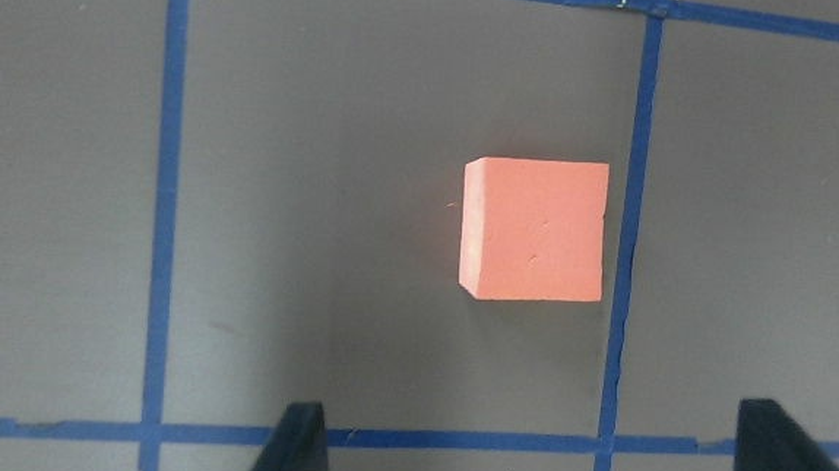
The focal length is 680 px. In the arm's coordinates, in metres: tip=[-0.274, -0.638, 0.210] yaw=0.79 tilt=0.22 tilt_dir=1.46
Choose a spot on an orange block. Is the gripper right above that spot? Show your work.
Orange block: at (534, 212)
Spot straight below the gripper: (444, 301)
Error right in the picture ≈ 0.036 m
Error up in the picture ≈ 0.047 m
Picture right, in the arm's axes = (cos(yaw), sin(yaw)) = (cos(0.79), sin(0.79)) = (0.704, 0.710)
Picture up, in the arm's axes = (-sin(yaw), cos(yaw)) = (-0.710, 0.704)
Move = error right × picture right + error up × picture up = 0.036 × (0.704, 0.710) + 0.047 × (-0.710, 0.704) = (-0.008, 0.059) m
New position = tip + move = (-0.274, -0.638) + (-0.008, 0.059) = (-0.282, -0.579) m
Length of the move = √((-0.008)² + 0.059²) = 0.060 m
Lined up (within 0.02 m)? 0.060 ≥ 0.02, so no
